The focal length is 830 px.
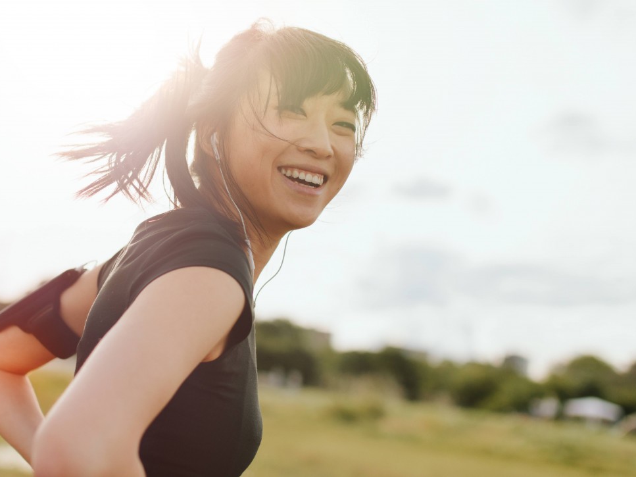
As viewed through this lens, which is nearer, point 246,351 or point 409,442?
point 246,351

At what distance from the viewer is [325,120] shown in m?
1.31

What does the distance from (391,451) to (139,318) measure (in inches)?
783

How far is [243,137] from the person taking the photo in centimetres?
125

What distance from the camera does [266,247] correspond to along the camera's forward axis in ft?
4.29

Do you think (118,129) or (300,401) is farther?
(300,401)

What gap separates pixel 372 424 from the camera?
2625 centimetres

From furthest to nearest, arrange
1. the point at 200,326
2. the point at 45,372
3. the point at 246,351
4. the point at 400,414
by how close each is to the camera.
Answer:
the point at 400,414 > the point at 45,372 > the point at 246,351 > the point at 200,326

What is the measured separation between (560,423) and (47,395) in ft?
89.5

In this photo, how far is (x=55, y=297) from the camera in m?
1.47

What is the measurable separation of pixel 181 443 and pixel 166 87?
60 centimetres

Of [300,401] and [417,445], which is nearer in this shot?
[417,445]

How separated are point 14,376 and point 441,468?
1677 cm

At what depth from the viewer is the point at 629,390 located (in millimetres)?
54841

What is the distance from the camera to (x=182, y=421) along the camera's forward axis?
1.02 meters

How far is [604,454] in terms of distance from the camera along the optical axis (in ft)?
74.3

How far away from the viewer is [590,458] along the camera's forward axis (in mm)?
22111

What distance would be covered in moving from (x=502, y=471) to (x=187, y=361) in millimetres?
18677

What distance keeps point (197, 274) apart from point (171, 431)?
0.81 feet

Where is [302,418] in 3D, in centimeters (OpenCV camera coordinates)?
(-49, 559, 2593)

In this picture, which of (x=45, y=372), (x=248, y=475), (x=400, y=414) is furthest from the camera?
(x=400, y=414)

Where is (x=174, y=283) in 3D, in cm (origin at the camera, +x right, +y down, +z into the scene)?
(-15, 5, 88)

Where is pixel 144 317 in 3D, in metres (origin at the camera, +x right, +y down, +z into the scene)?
(-0.18, 0.08, 0.84)
